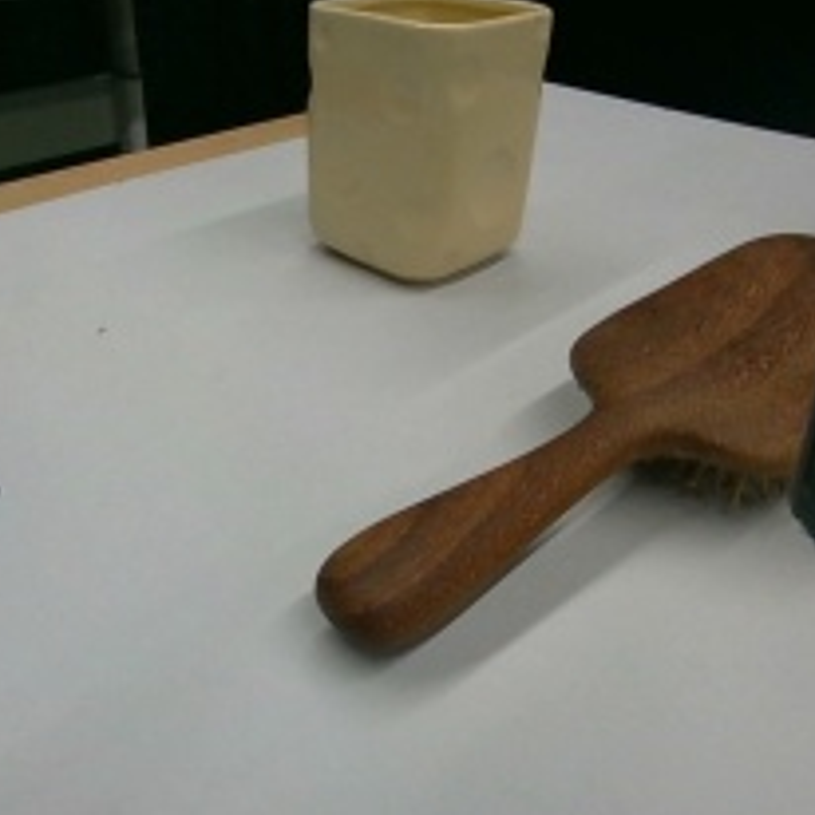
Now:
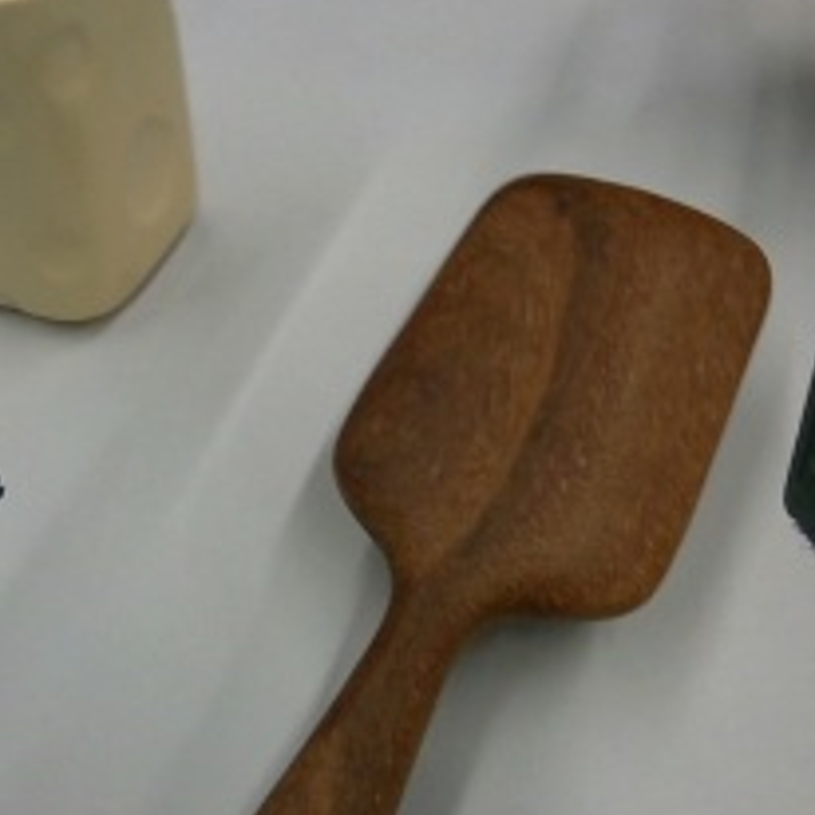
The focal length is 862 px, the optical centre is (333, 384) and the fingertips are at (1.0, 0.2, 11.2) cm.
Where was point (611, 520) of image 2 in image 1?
[777, 403]
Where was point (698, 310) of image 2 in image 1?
out of view
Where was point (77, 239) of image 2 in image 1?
[431, 205]
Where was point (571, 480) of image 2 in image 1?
[752, 374]
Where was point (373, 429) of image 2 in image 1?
[609, 329]
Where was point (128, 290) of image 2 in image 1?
[448, 271]
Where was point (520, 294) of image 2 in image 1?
[748, 280]
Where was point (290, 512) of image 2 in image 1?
[525, 408]
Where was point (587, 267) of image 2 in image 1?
[810, 275]
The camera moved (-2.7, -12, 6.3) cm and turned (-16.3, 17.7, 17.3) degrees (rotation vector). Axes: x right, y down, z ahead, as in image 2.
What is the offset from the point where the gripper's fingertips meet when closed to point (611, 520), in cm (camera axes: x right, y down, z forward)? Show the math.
Match in image 1: (777, 403)
Lens distortion: small
Without the rotation = (777, 403) rotated by (16.3, -17.7, -17.3) degrees = (445, 75)
Shift in y = 75 − 520 = -445 px
Pixels from centre = 75 − 384 = -309 px
Depth = (focal length × move down − pixels from centre × move ahead) ÷ shift = (862 × (-12) − (-309) × 6.3) ÷ (-445) = (-10344 − (-1946.7)) ÷ (-445) = -8397.3 ÷ (-445) = 18.9 cm
Right of the camera = (x − centre x) × depth ÷ focal length = (611 − 333) × 18.9 ÷ 862 = 6.1 cm
Down from the camera = (y − centre y) × depth ÷ focal length = (520 − 384) × 18.9 ÷ 862 = 3.0 cm
From the fingertips = (right, down, depth) − fingertips = (6.1, 3.0, 18.9) − (1.0, 0.2, 11.2) = (5.1, 2.8, 7.7) cm
Would the fingertips close on that exact spot? no
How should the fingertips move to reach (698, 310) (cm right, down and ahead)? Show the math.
Match in image 1: out of view, so can't triangulate
Depth by eye ≈ 21.6 cm
Right of the camera = (x − centre x) × depth ÷ focal length = (698 − 333) × 21.6 ÷ 862 = 9.1 cm
Down from the camera = (y − centre y) × depth ÷ focal length = (310 − 384) × 21.6 ÷ 862 = -1.9 cm
From the fingertips = (right, down, depth) − fingertips = (9.1, -1.9, 21.6) − (1.0, 0.2, 11.2) = (8.1, -2.1, 10.4) cm
Would the fingertips close on that exact spot? no
